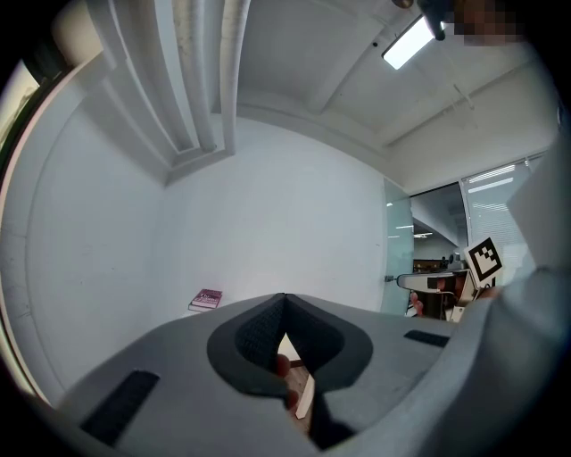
The point at 391,227 and the book at 206,299 are 7.5 ft apart.
The point at 408,197 and the point at 226,225 sit about 9.4 ft from each other.
The range from the camera to the book at 206,299 is 2.5 ft.
By my estimate, the point at 361,282 is 4.6 ft from the camera.
Looking at the point at 390,128 and the point at 226,225, the one further back is the point at 390,128.
The point at 354,115 sits deeper in the scene than the point at 251,177, by 2.2 ft.
From the viewpoint of this photo, the point at 408,197 is 6.2 ft away.
The distance between the camera and the point at 391,227 comes out to 5.4 ft.
